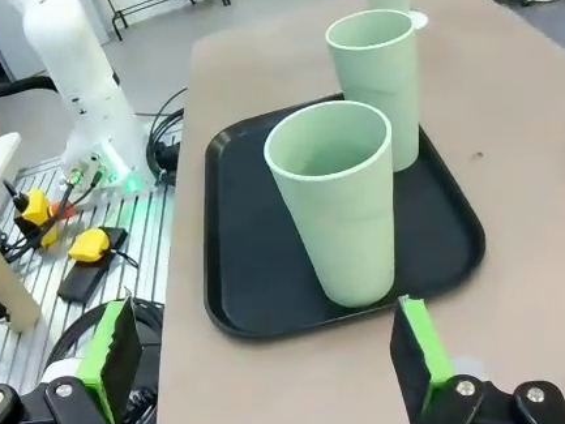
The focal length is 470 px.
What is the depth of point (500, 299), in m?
0.350
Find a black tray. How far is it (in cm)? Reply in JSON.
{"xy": [265, 294], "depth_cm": 42.9}
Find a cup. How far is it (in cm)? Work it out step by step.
Pixel: (328, 150)
Edges: (287, 207), (392, 201)
Apparent span = √((392 − 287)² + (207 − 201)²) = 105 px
Actual span ≈ 7.3 cm
Depth = focal length × actual span / apparent span = 470 × 7.3 / 105 = 32.7 cm
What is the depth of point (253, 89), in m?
0.732
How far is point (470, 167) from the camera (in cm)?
47.2
